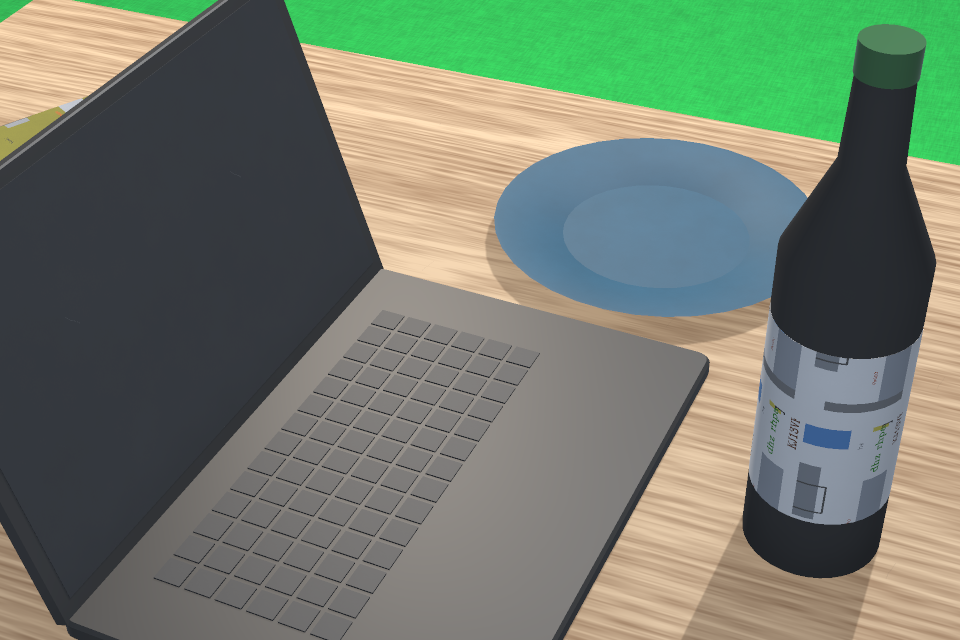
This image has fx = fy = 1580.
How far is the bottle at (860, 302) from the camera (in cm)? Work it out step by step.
True size: about 7.4 cm
Edge pixels: (773, 285), (925, 315)
Size in the image = sqrt((925 - 773)^2 + (315 - 285)^2) = 155 px
Depth = focal length * true size / size in the image = 1580 * 7.4 / 155 = 75.4 cm
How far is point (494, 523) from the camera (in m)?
0.870
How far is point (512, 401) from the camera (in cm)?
95.5
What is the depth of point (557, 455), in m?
0.915
